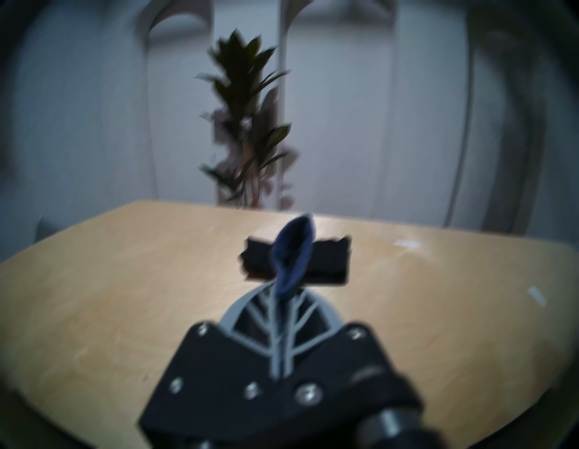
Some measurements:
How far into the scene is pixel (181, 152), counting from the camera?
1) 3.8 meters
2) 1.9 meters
2
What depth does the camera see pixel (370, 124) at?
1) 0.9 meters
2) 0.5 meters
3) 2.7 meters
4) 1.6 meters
4
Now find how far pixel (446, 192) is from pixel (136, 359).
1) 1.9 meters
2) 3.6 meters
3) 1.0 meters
1
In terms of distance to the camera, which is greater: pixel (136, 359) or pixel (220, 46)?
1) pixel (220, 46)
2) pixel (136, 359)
1
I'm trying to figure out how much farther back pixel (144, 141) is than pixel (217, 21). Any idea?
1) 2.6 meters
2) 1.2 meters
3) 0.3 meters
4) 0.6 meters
4
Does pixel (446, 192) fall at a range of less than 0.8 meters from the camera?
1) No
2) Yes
1
